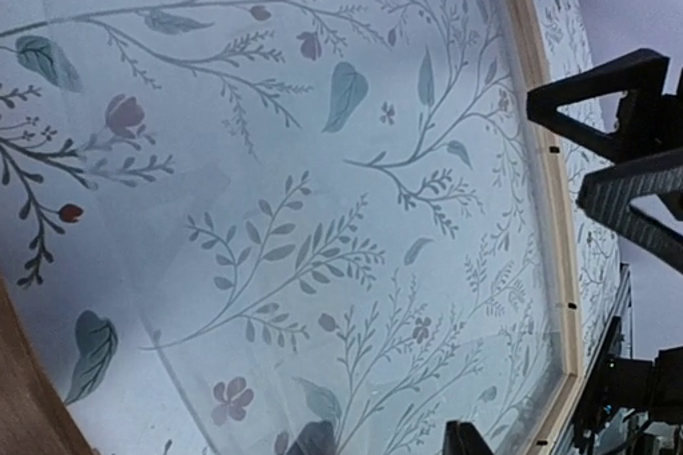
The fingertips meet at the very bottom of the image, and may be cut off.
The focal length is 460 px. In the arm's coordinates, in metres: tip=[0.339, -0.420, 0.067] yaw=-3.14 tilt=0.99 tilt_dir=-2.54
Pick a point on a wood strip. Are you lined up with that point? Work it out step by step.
Wood strip: at (532, 64)
Where the gripper would land if lowered straight down: (232, 378)
Offset right in the image ≈ 0.213 m
Offset up in the image ≈ 0.162 m
Image right, in the arm's axes = (cos(yaw), sin(yaw)) = (cos(-3.14), sin(-3.14)) = (-1.000, -0.002)
Image up, in the arm's axes = (-sin(yaw), cos(yaw)) = (0.002, -1.000)
Move = offset right × image right + offset up × image up = 0.213 × (-1.000, -0.002) + 0.162 × (0.002, -1.000) = (-0.213, -0.162) m
Target = tip + move = (0.339, -0.420) + (-0.213, -0.162) = (0.126, -0.582) m
Length of the move = √((-0.213)² + (-0.162)²) = 0.268 m
Lined up (within 0.02 m)? 0.268 ≥ 0.02, so no
